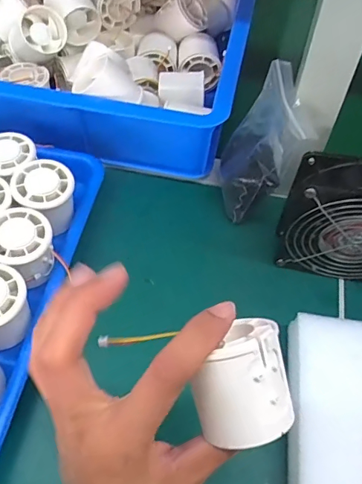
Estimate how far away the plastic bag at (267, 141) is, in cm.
44.9
